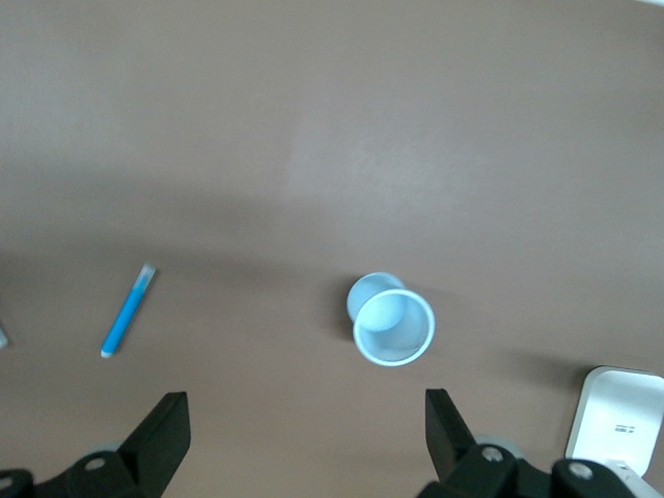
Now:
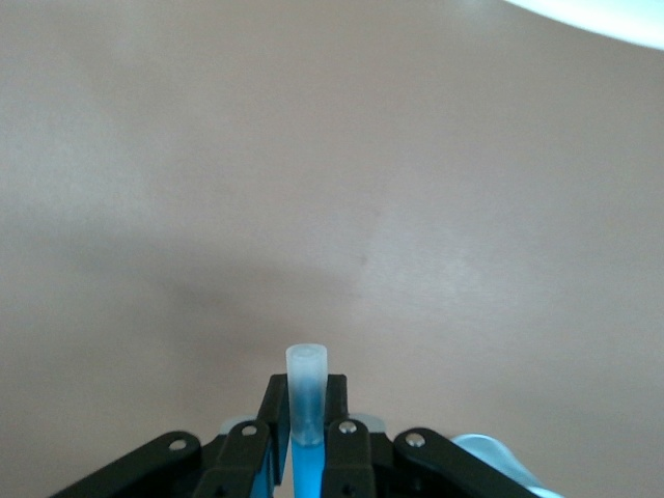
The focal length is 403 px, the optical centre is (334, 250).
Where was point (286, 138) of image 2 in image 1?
[220, 58]
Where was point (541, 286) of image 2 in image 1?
[423, 163]
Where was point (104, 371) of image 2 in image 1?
[108, 250]
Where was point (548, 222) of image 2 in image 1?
[428, 113]
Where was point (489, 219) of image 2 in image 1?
[383, 113]
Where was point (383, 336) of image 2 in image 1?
[309, 208]
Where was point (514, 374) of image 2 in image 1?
[405, 228]
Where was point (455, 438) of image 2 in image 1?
[366, 275]
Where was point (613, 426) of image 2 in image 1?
[476, 259]
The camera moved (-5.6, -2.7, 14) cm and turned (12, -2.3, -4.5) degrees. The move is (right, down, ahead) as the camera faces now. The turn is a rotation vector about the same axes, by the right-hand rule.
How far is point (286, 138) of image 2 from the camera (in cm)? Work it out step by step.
In image 1: (220, 58)
Lens distortion: small
With the camera's turn undone = (220, 58) rotated by (-12, 2.3, 4.5) degrees = (256, 148)
Shift in x = 256 - 286 = -30 px
Pixels from centre = 256 - 334 = -78 px
Depth = (focal length × move right - pixels from centre × move ahead) / shift = (403 × (-5.6) - (-78) × 14) / (-30) = (-2256.8 - (-1092)) / (-30) = -1164.8 / (-30) = 38.8 cm
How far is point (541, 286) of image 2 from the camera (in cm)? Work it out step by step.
In image 1: (423, 163)
Lens distortion: small
With the camera's turn undone = (423, 163) rotated by (-12, 2.3, 4.5) degrees = (441, 256)
Shift in x = 441 - 541 = -100 px
Pixels from centre = 441 - 334 = 107 px
Depth = (focal length × move right - pixels from centre × move ahead) / shift = (403 × (-5.6) - 107 × 14) / (-100) = (-2256.8 - 1498) / (-100) = -3754.8 / (-100) = 37.5 cm
